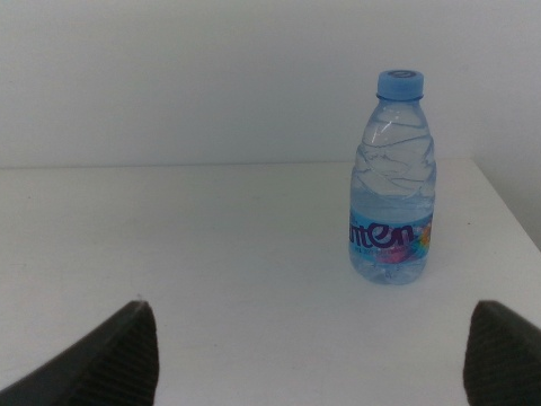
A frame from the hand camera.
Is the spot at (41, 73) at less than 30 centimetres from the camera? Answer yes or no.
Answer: No.
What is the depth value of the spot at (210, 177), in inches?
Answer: 24.0 inches.
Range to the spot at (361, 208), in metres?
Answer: 0.387 metres.
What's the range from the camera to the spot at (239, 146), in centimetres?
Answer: 63.7 centimetres.
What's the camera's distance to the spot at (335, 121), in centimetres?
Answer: 61.5 centimetres.
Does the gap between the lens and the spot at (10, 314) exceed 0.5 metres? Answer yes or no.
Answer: No.
